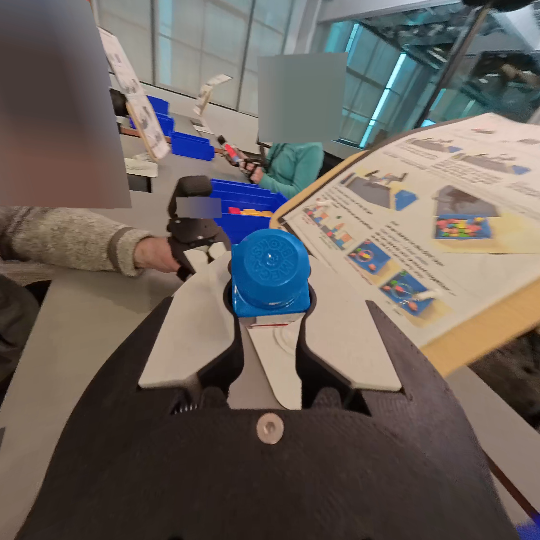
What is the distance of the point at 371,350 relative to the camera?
0.238 feet

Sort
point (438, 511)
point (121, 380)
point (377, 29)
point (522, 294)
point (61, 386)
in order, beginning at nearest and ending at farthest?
point (438, 511) < point (121, 380) < point (522, 294) < point (61, 386) < point (377, 29)

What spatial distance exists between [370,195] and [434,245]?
0.401 feet

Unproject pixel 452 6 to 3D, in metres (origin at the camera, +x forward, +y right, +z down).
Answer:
(2.952, 2.376, -3.435)

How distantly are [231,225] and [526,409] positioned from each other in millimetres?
2279

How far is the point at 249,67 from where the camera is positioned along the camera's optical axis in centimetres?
425.3

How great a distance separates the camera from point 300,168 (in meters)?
1.26

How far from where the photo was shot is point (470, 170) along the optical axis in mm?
289

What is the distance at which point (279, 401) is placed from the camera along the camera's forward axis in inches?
12.82

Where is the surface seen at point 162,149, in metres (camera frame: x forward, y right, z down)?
(1.154, -0.549, -0.615)

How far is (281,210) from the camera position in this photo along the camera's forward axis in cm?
42.0

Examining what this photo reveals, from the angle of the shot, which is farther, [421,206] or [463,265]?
[421,206]

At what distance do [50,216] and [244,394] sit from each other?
1.362ft

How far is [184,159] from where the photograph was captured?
1.52m

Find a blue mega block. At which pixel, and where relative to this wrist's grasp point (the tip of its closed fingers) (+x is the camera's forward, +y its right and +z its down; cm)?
(270, 269), offset (-6.5, 0.0, 0.7)

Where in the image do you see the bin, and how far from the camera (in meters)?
[248, 201], 0.757 meters

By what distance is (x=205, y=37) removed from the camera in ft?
12.51

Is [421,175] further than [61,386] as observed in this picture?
Yes

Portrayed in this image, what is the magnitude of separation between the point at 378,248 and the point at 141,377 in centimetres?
28.8
